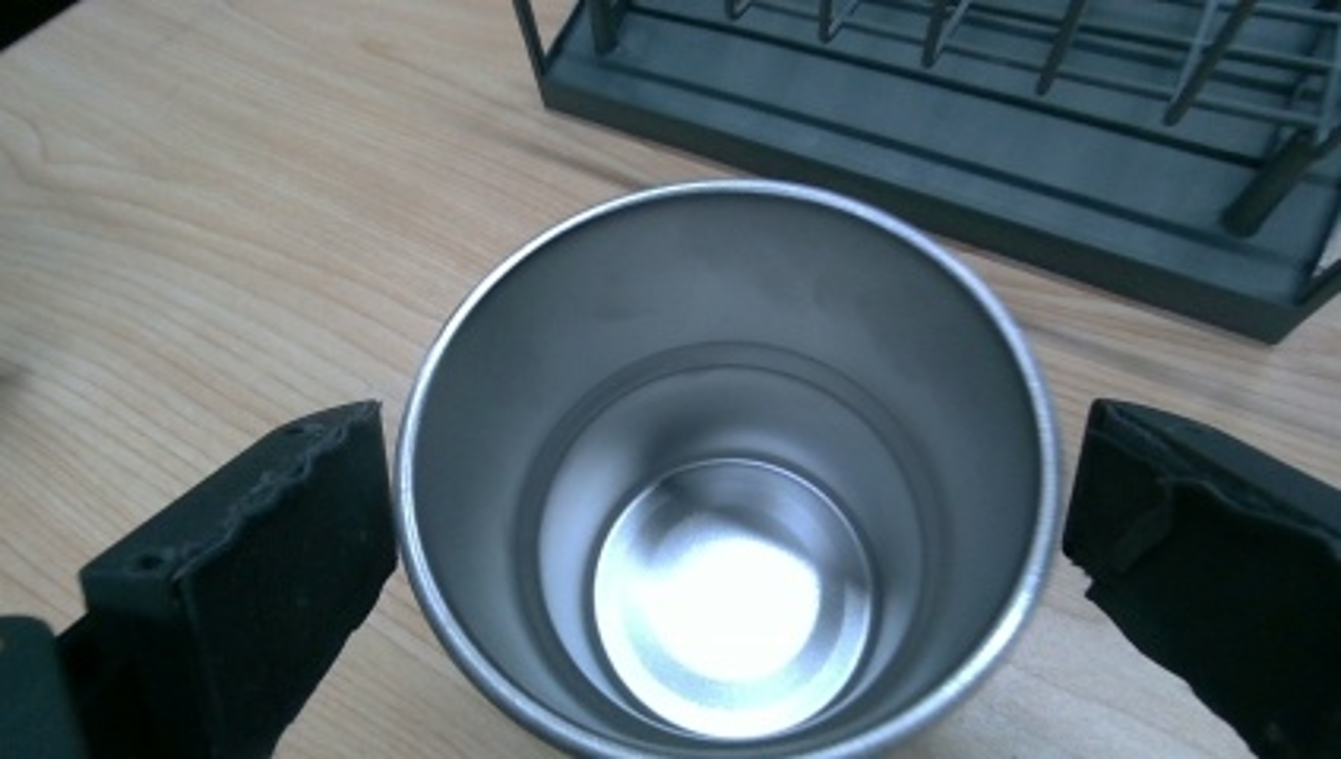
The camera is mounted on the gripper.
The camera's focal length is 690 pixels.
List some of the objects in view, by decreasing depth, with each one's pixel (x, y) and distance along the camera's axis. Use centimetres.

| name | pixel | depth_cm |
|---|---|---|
| black metal dish rack | [1178, 156] | 17.4 |
| stainless steel cup | [738, 466] | 13.5 |

